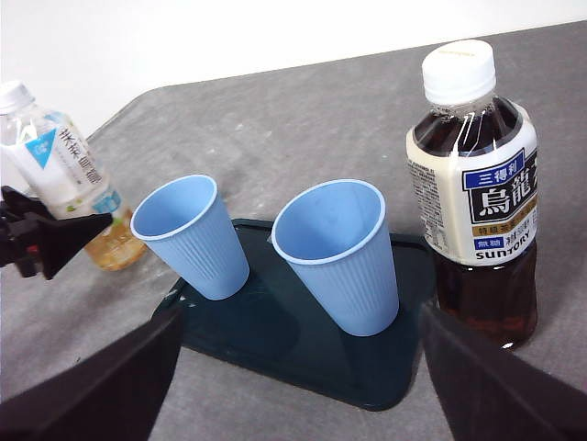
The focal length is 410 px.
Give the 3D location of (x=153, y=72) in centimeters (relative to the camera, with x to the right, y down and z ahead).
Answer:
(-33.1, -33.0, 93.4)

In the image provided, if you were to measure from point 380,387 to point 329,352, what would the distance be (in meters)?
0.050

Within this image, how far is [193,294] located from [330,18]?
20.08 inches

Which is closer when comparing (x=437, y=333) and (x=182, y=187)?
(x=437, y=333)

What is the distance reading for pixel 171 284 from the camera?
0.460 meters

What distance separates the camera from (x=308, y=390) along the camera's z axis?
31.7 centimetres

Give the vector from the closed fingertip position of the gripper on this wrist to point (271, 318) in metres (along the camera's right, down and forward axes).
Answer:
(-0.027, 0.060, 0.251)

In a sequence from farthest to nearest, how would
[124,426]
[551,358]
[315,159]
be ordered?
[315,159], [551,358], [124,426]

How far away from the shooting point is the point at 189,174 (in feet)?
2.063

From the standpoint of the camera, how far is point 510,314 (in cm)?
26.1

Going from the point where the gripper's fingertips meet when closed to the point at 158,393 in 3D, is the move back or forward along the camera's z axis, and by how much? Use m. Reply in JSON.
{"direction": "back", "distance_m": 0.018}

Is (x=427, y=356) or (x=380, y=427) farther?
(x=380, y=427)

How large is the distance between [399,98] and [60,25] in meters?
0.790

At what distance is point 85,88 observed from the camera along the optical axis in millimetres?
958

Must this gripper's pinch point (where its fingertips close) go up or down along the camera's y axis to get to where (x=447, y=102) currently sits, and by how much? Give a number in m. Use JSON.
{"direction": "up", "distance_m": 0.082}

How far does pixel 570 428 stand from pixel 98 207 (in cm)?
45.9

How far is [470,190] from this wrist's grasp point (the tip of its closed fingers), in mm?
117

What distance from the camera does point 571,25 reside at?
557 millimetres

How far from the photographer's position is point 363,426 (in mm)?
285

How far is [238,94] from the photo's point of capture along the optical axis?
786 mm

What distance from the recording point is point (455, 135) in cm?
19.2

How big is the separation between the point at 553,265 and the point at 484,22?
1.418ft

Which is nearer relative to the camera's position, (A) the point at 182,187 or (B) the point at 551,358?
(B) the point at 551,358

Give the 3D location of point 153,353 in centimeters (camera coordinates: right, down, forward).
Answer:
(-3.6, 3.3, 10.1)

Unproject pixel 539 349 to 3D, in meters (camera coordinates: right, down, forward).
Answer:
(0.162, 0.089, 0.282)

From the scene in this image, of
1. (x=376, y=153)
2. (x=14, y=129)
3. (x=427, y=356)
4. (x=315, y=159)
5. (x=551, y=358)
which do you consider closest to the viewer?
(x=427, y=356)

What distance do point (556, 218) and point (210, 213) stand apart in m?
0.292
